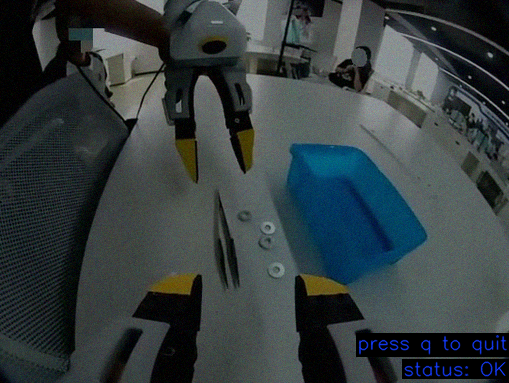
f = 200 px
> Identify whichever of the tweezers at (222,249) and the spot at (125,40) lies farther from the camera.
The spot at (125,40).
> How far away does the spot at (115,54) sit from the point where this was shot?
241.5 cm.
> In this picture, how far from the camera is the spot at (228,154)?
29.1 cm.
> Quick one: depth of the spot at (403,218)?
18.7 cm.
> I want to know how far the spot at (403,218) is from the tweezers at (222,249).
20.8 cm.
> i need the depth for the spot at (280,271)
17.2 cm.
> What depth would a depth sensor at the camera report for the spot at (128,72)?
294.9 cm.
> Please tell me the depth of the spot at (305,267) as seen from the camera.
17.8 cm.
